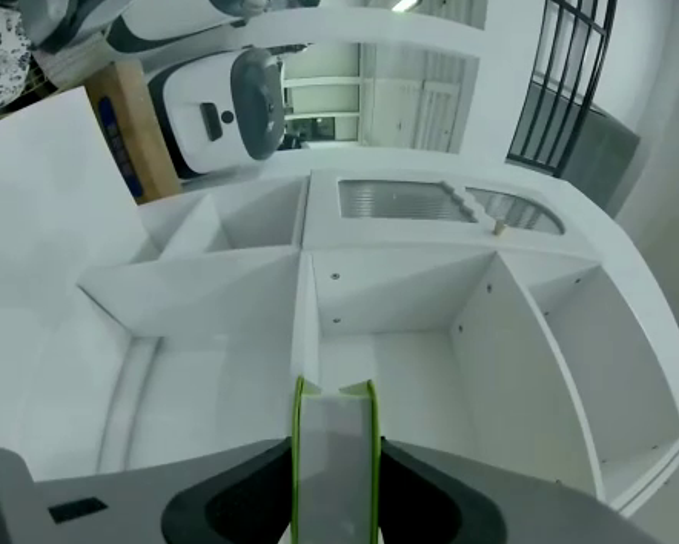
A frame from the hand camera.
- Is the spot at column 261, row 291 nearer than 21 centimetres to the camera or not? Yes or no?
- No
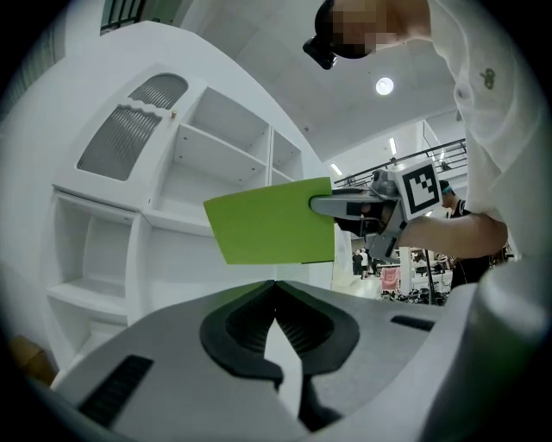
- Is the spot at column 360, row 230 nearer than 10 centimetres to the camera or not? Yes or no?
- No
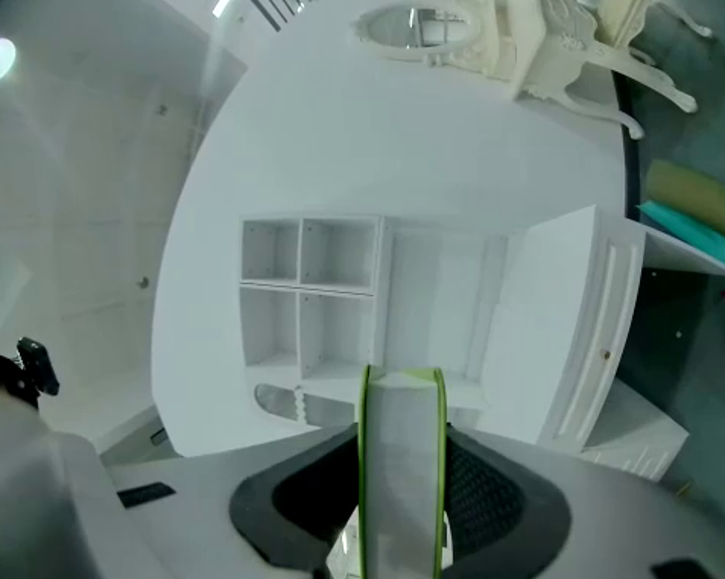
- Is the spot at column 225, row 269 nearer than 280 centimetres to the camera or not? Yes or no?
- Yes
